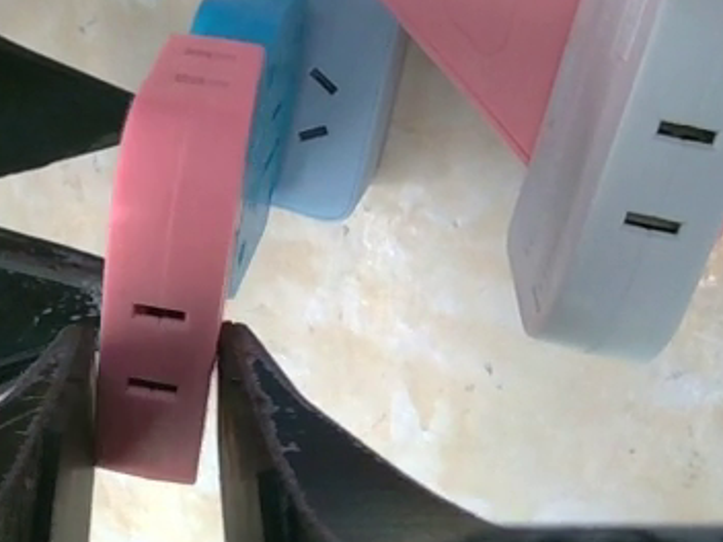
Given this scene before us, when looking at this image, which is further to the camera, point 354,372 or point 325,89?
point 354,372

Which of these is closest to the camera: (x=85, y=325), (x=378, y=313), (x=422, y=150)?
(x=85, y=325)

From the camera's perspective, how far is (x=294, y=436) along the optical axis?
9.7 cm

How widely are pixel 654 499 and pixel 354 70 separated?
0.127 meters

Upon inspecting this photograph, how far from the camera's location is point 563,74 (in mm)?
163

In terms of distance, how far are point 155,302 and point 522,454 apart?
0.507 ft

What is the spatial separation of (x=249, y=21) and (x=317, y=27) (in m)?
0.025

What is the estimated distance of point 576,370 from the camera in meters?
0.237

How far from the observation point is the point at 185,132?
0.375 feet

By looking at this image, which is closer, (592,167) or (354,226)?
(592,167)

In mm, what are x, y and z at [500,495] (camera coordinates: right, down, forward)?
(36, 61, 259)

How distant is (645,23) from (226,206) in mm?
58

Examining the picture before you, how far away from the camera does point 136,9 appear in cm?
28.3

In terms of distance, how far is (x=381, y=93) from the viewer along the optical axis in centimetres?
21.0

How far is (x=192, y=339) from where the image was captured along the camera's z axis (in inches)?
4.91

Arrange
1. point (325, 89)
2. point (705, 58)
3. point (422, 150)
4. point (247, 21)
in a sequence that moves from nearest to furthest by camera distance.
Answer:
point (705, 58) < point (247, 21) < point (325, 89) < point (422, 150)

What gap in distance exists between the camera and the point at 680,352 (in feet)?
0.727

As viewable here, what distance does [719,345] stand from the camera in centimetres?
21.7

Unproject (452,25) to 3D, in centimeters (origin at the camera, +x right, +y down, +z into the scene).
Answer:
(1.7, -4.8, 17.9)

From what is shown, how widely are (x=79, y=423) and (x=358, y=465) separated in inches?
1.22

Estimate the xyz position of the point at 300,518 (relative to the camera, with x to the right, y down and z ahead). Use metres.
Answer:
(-0.005, 0.020, 0.074)

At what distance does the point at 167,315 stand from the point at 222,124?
2.8 centimetres

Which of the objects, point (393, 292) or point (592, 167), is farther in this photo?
point (393, 292)
